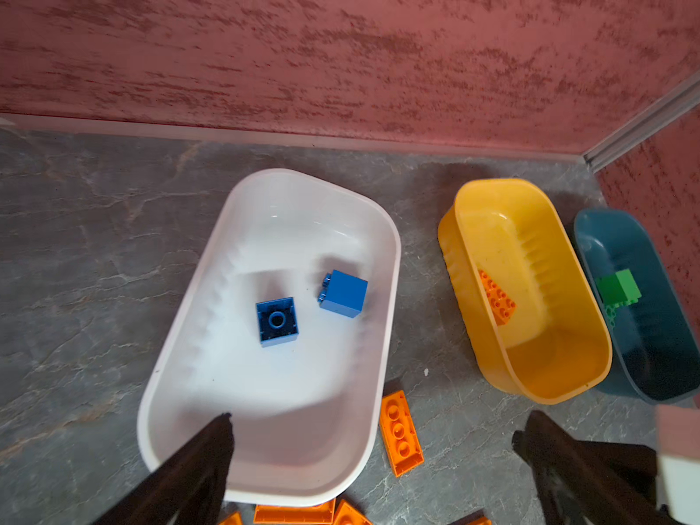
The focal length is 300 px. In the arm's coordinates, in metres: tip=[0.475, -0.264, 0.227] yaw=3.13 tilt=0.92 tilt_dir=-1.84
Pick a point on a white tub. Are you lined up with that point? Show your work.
White tub: at (299, 392)
Spot straight below the gripper: (304, 409)
Offset right in the picture ≈ -0.006 m
Offset up in the picture ≈ 0.014 m
Picture right, in the arm's axes = (cos(yaw), sin(yaw)) = (cos(3.13), sin(3.13)) = (-1.000, 0.012)
Picture up, in the arm's axes = (-sin(yaw), cos(yaw)) = (-0.012, -1.000)
Move = offset right · picture right + offset up · picture up = -0.006 · (-1.000, 0.012) + 0.014 · (-0.012, -1.000) = (0.006, -0.014) m
New position = tip + move = (0.475, -0.264) + (0.006, -0.014) = (0.481, -0.278) m
Distance to move = √(0.006² + (-0.014)²) = 0.015 m
Lined up (within 0.02 m)? 0.015 < 0.02, so yes
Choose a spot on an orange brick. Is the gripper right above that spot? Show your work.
Orange brick: at (404, 451)
Spot straight below the gripper: (304, 409)
Offset right in the picture ≈ 0.098 m
Offset up in the picture ≈ -0.036 m
Picture right, in the arm's axes = (cos(yaw), sin(yaw)) = (cos(3.13), sin(3.13)) = (-1.000, 0.012)
Picture up, in the arm's axes = (-sin(yaw), cos(yaw)) = (-0.012, -1.000)
Move = offset right · picture right + offset up · picture up = 0.098 · (-1.000, 0.012) + (-0.036) · (-0.012, -1.000) = (-0.098, 0.037) m
New position = tip + move = (0.475, -0.264) + (-0.098, 0.037) = (0.377, -0.227) m
Distance to move = √((-0.098)² + 0.037²) = 0.105 m
Lined up (within 0.02 m)? 0.105 ≥ 0.02, so no
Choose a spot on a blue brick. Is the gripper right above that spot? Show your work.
Blue brick: at (343, 294)
Spot straight below the gripper: (304, 409)
Offset right in the picture ≈ 0.025 m
Offset up in the picture ≈ 0.097 m
Picture right, in the arm's axes = (cos(yaw), sin(yaw)) = (cos(3.13), sin(3.13)) = (-1.000, 0.012)
Picture up, in the arm's axes = (-sin(yaw), cos(yaw)) = (-0.012, -1.000)
Move = offset right · picture right + offset up · picture up = 0.025 · (-1.000, 0.012) + 0.097 · (-0.012, -1.000) = (-0.026, -0.097) m
New position = tip + move = (0.475, -0.264) + (-0.026, -0.097) = (0.449, -0.361) m
Distance to move = √((-0.026)² + (-0.097)²) = 0.100 m
Lined up (within 0.02 m)? 0.100 ≥ 0.02, so no
